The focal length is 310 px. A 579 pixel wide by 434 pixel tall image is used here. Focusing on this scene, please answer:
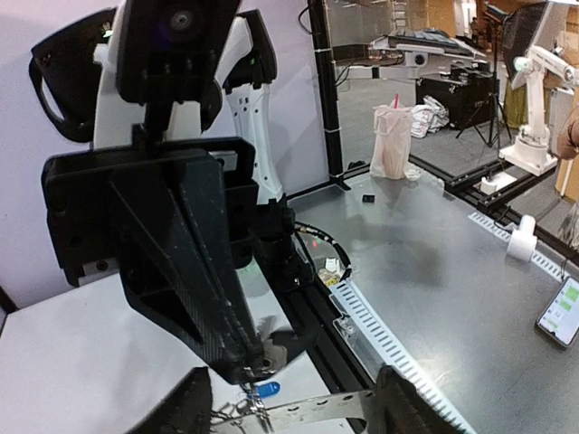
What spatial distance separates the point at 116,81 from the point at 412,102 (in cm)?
402.7

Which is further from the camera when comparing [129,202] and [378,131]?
[378,131]

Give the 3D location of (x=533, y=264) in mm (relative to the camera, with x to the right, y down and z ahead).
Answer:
(473, 87, 458)

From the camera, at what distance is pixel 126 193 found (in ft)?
0.318

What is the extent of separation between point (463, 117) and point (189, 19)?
3.497 metres

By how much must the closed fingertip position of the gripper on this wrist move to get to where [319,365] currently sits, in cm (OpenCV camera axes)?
(4.7, 15.6, 31.9)

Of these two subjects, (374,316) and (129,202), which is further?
(374,316)

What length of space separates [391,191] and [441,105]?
2.859 metres

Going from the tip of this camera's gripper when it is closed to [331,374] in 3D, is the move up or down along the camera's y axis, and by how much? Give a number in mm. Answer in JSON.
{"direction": "down", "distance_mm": 164}

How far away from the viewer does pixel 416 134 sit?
288.5 centimetres

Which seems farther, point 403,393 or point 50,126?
point 50,126

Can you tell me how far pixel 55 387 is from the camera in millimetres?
405

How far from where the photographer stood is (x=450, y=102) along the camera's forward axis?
2.823 metres

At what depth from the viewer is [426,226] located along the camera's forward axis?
0.615 metres

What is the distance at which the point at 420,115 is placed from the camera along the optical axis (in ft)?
9.762

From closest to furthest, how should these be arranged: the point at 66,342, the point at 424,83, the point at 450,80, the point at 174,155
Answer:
the point at 174,155
the point at 66,342
the point at 450,80
the point at 424,83

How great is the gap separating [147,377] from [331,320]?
1.040 feet

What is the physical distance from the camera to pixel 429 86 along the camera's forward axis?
3082 mm

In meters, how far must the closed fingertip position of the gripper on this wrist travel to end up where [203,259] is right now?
0.050

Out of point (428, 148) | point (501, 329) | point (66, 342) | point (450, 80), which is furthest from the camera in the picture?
point (450, 80)

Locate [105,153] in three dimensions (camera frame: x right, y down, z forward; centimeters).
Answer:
(-7.5, -2.7, 11.3)

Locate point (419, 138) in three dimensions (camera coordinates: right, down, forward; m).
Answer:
(1.342, -0.804, 2.852)

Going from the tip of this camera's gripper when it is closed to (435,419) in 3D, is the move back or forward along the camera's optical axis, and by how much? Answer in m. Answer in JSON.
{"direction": "back", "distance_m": 0.033}

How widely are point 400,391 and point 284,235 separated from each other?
0.475 m

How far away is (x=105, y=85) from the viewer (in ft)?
0.340

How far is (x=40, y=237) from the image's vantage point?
58.6cm

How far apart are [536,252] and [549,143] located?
42.4 cm
